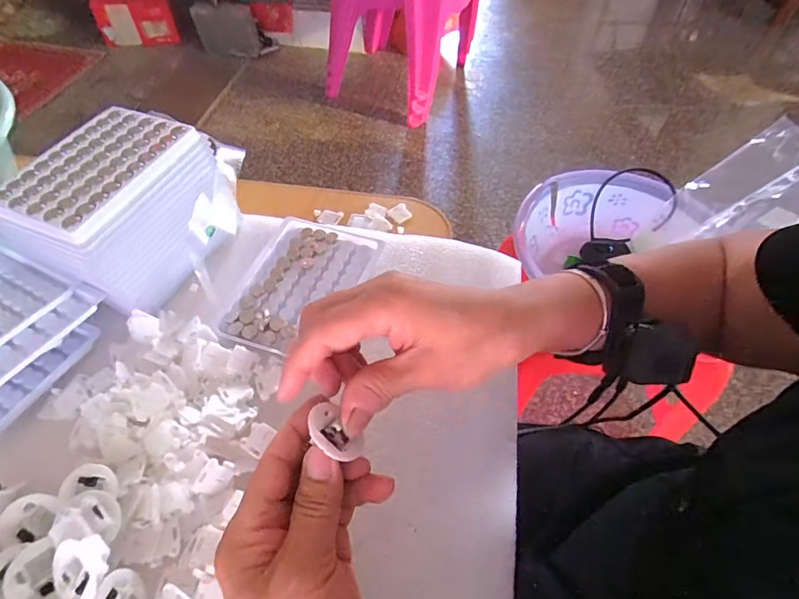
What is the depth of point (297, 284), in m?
0.359
